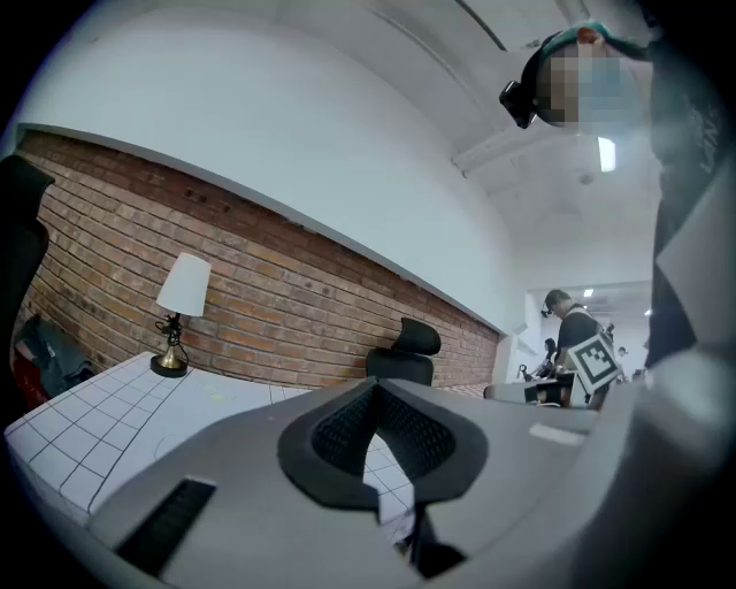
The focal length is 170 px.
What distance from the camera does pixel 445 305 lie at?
1.322 meters

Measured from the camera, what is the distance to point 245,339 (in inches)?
23.18

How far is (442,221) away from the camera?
1128mm

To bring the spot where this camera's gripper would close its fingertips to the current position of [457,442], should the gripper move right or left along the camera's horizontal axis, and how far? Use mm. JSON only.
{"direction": "right", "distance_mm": 22}

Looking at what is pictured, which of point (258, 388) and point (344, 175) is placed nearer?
point (258, 388)

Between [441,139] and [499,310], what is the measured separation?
76.20 inches

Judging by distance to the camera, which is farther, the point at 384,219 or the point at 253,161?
the point at 384,219

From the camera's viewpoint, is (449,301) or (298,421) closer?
(298,421)

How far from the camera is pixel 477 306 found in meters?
1.374

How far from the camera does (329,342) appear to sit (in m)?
0.786

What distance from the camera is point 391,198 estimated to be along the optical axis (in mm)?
870

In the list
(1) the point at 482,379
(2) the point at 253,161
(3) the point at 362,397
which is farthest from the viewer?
(1) the point at 482,379

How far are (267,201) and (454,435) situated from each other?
78.2cm

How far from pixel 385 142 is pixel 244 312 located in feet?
3.996

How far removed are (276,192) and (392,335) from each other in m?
0.906

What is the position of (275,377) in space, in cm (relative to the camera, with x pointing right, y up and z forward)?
(-39.6, -35.2, 63.9)

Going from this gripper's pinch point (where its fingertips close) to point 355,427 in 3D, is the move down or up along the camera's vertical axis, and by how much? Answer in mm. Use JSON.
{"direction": "down", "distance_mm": 18}

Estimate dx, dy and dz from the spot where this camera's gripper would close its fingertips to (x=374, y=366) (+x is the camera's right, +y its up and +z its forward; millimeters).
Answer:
(14, -283, 666)

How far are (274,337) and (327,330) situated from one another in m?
0.236

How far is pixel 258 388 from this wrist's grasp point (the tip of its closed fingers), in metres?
0.671

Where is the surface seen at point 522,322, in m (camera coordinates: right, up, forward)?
(2.112, -0.391, 1.934)

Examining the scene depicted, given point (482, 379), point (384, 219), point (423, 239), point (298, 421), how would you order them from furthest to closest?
point (482, 379) > point (423, 239) > point (384, 219) > point (298, 421)

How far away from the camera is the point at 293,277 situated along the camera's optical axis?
0.713 meters

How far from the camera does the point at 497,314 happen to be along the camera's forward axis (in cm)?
167.6

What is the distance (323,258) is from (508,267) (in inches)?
100.58

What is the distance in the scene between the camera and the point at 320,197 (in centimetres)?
64.7

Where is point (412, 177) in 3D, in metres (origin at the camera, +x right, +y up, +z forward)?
(0.276, 0.757, 0.987)
